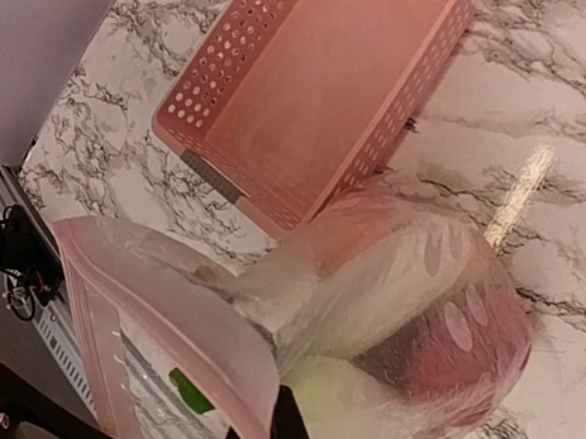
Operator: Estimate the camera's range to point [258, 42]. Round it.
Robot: 46 cm
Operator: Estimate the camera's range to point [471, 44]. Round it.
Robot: 38 cm
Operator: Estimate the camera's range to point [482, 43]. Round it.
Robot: 37 cm
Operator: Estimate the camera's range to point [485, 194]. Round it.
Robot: 36 cm
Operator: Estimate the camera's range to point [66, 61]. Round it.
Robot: 69 cm
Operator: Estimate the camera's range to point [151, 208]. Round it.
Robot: 52 cm
